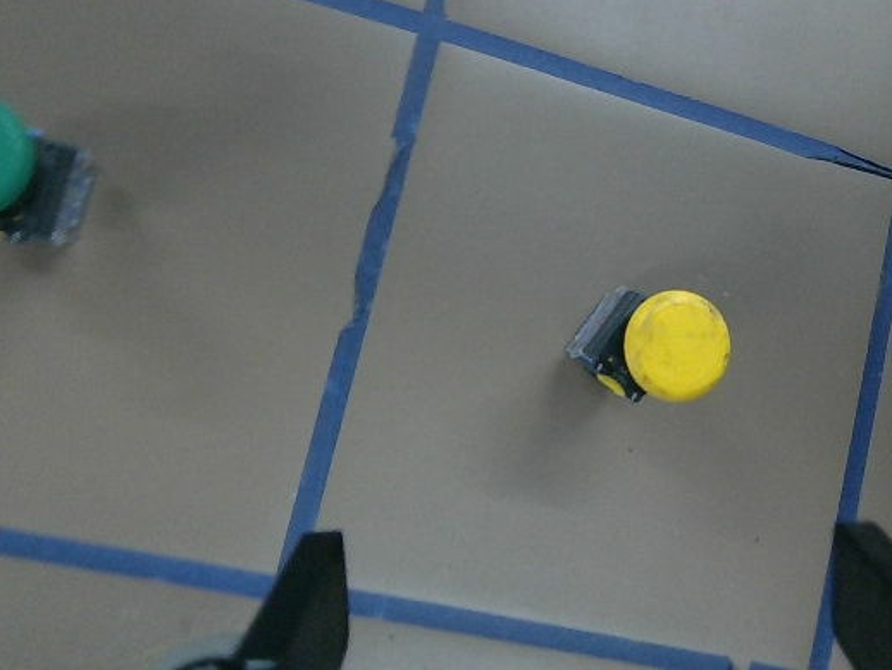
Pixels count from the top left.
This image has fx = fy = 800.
Moving straight along its axis, the tool tip reaches the level of the yellow button at 679,338 after 5 inches.
The lateral correction needed for the yellow button at 679,338 is to the right.
